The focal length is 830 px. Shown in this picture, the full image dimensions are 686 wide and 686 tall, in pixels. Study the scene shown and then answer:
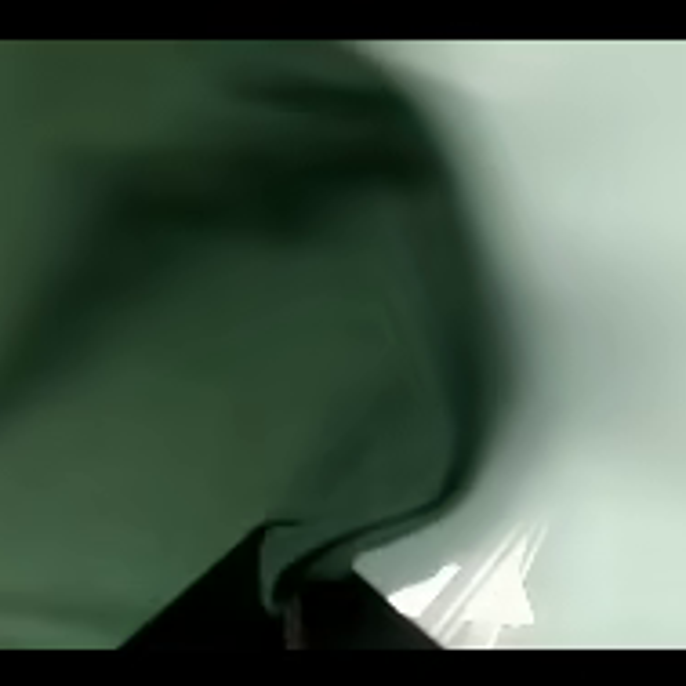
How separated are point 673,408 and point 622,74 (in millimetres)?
58

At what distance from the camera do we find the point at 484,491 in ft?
0.622

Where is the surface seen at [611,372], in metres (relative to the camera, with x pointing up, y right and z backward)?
(-0.005, 0.049, -0.157)

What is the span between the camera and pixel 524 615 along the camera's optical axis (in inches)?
7.73

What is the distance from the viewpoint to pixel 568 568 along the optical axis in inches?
7.27

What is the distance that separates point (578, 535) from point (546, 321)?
0.049 m

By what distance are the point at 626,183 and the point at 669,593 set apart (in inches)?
3.40

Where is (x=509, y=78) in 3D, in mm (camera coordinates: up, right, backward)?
(44, 27, -144)

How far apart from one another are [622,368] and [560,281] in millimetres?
19

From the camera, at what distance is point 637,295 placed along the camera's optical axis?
14.7 cm

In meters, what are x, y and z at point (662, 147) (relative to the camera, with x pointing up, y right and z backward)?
(0.030, 0.049, -0.135)

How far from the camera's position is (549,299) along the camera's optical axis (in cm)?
16.0

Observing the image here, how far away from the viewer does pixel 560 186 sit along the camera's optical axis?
146mm

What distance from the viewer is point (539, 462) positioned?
178mm

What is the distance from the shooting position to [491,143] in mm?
153

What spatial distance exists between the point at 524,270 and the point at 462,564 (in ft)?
0.257

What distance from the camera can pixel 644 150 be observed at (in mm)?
136
